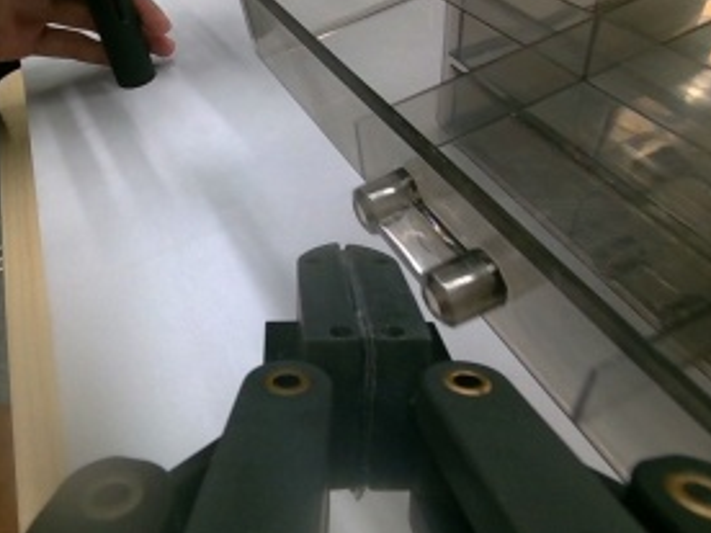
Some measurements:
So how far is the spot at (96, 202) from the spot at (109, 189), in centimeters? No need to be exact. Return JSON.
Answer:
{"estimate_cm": 1}
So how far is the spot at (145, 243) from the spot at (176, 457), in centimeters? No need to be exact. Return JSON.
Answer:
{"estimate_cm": 10}
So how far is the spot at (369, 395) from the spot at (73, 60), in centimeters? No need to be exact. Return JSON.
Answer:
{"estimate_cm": 36}
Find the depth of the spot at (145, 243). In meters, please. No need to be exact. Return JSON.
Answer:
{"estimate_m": 0.23}
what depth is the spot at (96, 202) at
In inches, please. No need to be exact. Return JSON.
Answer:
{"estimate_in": 10}
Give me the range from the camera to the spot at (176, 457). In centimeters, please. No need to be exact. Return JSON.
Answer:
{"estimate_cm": 16}
